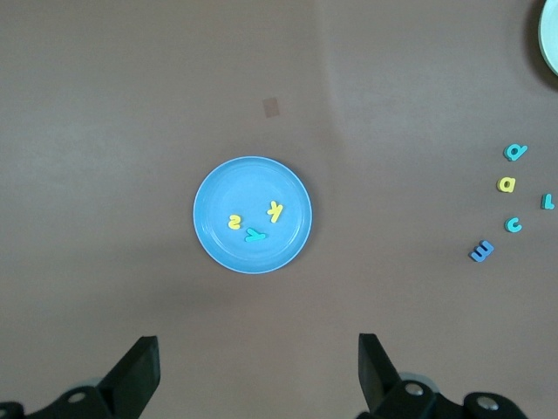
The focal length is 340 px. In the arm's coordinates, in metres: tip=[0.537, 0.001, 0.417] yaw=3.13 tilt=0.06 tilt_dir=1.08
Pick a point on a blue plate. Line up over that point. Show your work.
Blue plate: pixel (253, 209)
Where the gripper would land: (282, 215)
Gap right in the picture ≈ -0.049 m
Gap up in the picture ≈ 0.012 m
Picture right, in the arm's axes = (cos(yaw), sin(yaw)) = (cos(3.13), sin(3.13)) = (-1.000, 0.012)
Picture up, in the arm's axes = (-sin(yaw), cos(yaw)) = (-0.012, -1.000)
Move = gap right × picture right + gap up × picture up = -0.049 × (-1.000, 0.012) + 0.012 × (-0.012, -1.000) = (0.049, -0.013) m
Goal = tip + move = (0.537, 0.001) + (0.049, -0.013) = (0.586, -0.012) m
Length of the move = √(0.049² + (-0.013)²) = 0.051 m
Lined up before the move (within 0.02 m)? 0.051 ≥ 0.02, so no
